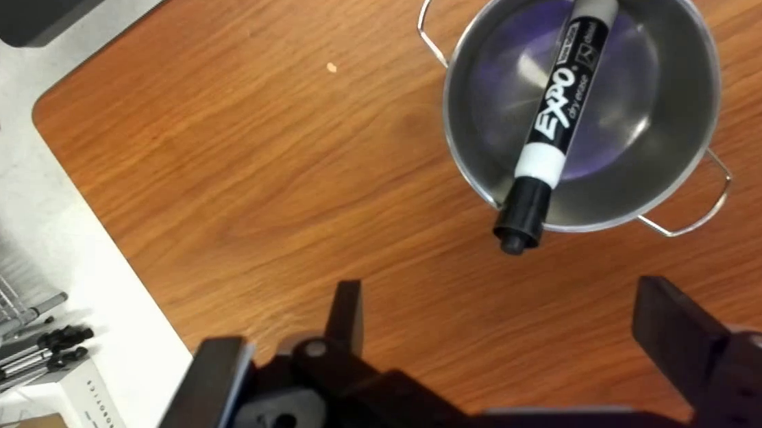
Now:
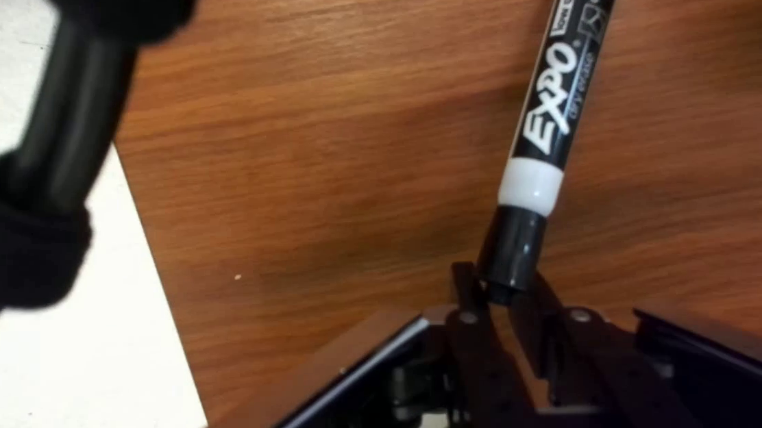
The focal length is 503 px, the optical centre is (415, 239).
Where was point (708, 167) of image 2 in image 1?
[516, 294]
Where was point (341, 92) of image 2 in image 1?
[295, 296]
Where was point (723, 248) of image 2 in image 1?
[547, 338]
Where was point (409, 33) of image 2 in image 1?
[319, 258]
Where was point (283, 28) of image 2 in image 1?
[255, 270]
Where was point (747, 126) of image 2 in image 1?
[529, 266]
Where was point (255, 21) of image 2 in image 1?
[240, 270]
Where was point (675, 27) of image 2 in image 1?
[463, 223]
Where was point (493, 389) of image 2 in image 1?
on the gripper
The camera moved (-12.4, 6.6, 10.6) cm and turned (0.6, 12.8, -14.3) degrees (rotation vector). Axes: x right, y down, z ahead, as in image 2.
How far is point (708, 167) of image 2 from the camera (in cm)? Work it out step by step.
Same point in image 1: (516, 294)
Lens distortion: small
With the camera's turn undone = (516, 294) rotated by (-0.6, -12.8, 14.3) degrees = (386, 307)
Parallax in x = 386 - 708 = -322 px
Pixels from centre = 386 - 415 = -29 px
Depth = (focal length × move right - pixels from centre × move ahead) / parallax = (503 × (-12.4) - (-29) × 10.6) / (-322) = (-6237.2 - (-307.4)) / (-322) = -5929.8 / (-322) = 18.4 cm
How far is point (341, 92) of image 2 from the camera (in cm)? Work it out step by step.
Same point in image 1: (295, 296)
Lens distortion: small
With the camera's turn undone = (295, 296) rotated by (-0.6, -12.8, 14.3) degrees = (156, 257)
Parallax in x = 156 - 341 = -185 px
Pixels from centre = 156 - 415 = -259 px
Depth = (focal length × move right - pixels from centre × move ahead) / parallax = (503 × (-12.4) - (-259) × 10.6) / (-185) = (-6237.2 - (-2745.4)) / (-185) = -3491.8 / (-185) = 18.9 cm
